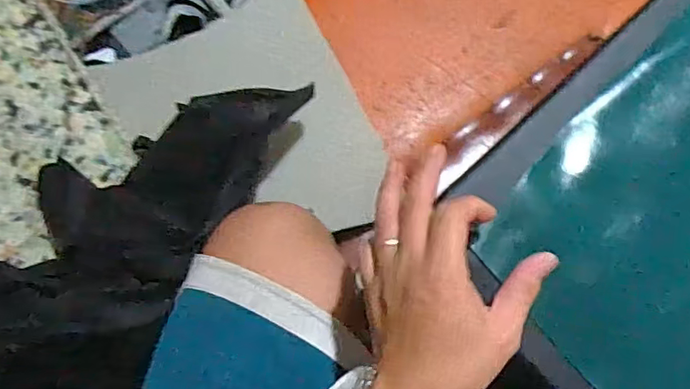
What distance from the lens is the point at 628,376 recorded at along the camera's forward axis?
1.261 feet

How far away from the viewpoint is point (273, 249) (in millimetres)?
493

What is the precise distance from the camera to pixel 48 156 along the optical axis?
2.073ft

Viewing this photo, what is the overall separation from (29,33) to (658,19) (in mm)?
637

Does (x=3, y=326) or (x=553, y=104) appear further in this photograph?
(x=3, y=326)

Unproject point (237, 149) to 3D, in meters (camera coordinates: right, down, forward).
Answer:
(-0.107, -0.044, 0.591)

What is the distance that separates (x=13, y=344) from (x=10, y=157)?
189mm

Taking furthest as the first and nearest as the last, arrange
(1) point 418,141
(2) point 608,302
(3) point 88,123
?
(1) point 418,141, (3) point 88,123, (2) point 608,302

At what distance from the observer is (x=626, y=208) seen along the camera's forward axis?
15.93 inches

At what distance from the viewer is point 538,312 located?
15.41 inches

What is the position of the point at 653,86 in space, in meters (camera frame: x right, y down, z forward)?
(0.242, -0.084, 0.420)

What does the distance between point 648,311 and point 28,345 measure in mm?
570

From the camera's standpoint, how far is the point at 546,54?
28.84 inches

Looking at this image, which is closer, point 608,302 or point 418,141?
point 608,302

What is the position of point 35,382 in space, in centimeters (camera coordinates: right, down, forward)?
(-29.8, 18.4, 56.9)

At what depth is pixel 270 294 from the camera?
0.463m

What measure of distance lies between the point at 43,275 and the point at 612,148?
54.1 centimetres

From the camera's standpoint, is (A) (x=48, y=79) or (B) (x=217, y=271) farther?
(A) (x=48, y=79)

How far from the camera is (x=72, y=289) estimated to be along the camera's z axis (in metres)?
0.572

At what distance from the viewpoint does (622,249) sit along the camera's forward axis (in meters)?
0.401

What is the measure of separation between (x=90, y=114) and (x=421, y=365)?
485mm

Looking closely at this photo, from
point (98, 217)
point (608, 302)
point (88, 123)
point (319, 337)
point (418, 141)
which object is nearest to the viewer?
point (608, 302)

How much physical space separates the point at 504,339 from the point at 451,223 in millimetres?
80
